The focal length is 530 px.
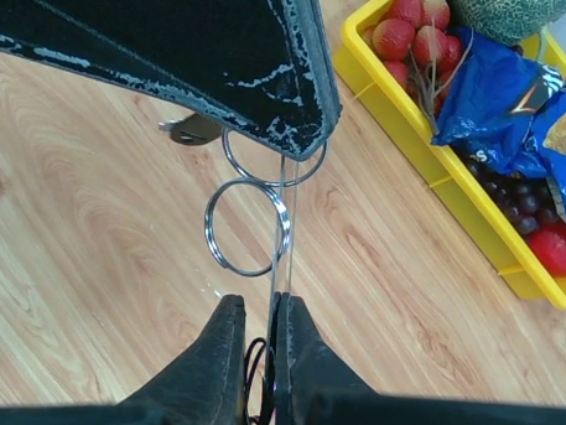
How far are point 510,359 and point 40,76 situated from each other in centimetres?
54.6

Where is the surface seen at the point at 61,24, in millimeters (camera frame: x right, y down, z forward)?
(-38, -32, 91)

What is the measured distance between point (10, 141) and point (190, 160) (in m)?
0.149

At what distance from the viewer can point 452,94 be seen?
527mm

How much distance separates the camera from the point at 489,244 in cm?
57.6

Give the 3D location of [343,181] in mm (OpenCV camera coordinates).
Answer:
(61, -31, 545)

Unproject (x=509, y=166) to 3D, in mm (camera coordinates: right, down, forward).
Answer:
(221, -44, 533)

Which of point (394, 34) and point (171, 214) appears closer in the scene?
point (171, 214)

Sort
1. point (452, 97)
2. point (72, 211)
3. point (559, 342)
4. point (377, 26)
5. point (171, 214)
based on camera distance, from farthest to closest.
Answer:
point (559, 342) → point (377, 26) → point (452, 97) → point (171, 214) → point (72, 211)

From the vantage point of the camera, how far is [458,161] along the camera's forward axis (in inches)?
20.92

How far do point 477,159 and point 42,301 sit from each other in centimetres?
41.8

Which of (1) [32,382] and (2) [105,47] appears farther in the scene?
(1) [32,382]

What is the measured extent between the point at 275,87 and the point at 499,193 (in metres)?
0.506

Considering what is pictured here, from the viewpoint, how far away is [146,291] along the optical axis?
43.4 centimetres

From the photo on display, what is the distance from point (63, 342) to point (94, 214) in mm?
105

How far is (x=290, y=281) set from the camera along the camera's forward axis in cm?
49.1

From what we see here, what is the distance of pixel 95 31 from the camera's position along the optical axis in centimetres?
9.3

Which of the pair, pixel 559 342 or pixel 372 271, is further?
pixel 559 342

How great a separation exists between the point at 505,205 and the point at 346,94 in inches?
7.81

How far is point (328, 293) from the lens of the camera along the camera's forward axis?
1.660 feet

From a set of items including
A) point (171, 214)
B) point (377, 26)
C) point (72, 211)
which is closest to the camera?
point (72, 211)

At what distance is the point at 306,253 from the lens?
1.660ft

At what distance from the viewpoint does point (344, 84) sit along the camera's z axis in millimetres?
574
